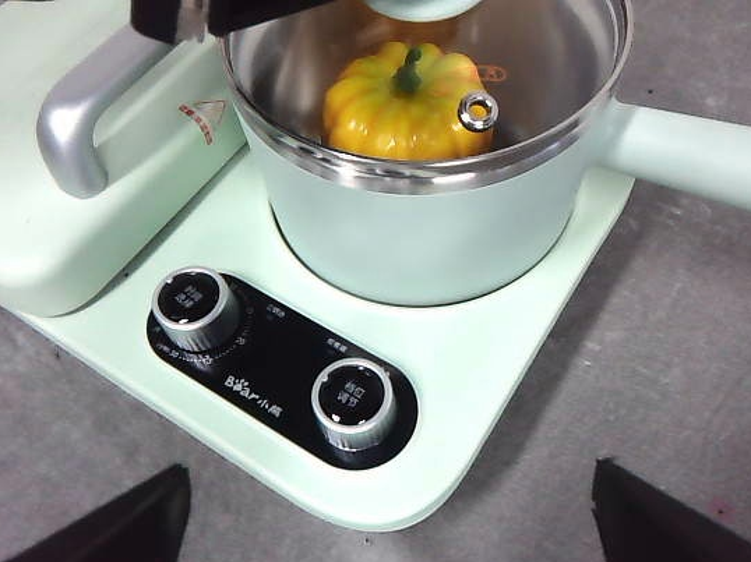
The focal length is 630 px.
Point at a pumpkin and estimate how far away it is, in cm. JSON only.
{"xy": [401, 105], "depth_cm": 27.3}
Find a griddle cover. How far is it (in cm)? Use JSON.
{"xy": [3, 166], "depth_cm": 29.6}
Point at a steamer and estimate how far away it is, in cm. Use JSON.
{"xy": [420, 208], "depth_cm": 22.7}
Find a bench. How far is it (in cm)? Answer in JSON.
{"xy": [714, 306], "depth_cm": 34.6}
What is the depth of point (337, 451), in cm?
25.7
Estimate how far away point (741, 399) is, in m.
0.321
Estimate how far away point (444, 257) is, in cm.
25.7
